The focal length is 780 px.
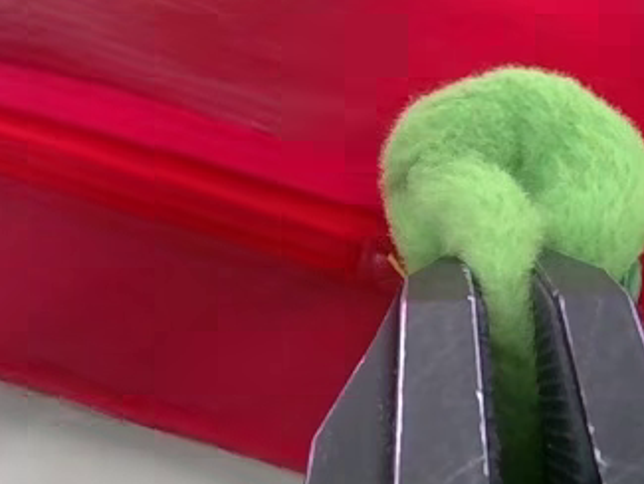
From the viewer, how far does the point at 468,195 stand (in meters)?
0.088

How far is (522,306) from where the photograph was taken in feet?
0.252

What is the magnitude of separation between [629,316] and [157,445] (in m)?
0.070

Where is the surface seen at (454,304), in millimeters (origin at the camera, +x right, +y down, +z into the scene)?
(12, 6, 71)

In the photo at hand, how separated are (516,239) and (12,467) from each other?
80 mm

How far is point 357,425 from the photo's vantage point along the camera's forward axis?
0.064 metres

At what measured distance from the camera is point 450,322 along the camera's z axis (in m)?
0.069

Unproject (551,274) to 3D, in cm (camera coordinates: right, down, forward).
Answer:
(2.3, 0.3, 7.6)

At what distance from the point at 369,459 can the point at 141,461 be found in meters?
0.060

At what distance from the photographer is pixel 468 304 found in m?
0.071

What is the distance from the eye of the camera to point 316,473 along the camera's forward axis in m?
0.061

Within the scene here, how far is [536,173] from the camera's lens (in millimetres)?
93

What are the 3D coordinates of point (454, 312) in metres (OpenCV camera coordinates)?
(0.012, 0.006, 0.070)

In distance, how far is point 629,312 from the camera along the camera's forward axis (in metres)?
0.068

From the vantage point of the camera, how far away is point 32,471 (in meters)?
0.115
